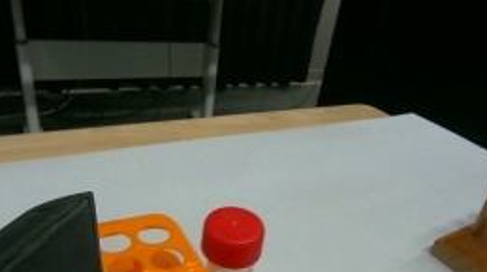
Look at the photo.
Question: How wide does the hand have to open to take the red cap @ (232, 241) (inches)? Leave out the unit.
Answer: 0.8

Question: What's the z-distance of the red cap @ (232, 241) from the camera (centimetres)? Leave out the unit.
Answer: 13.2

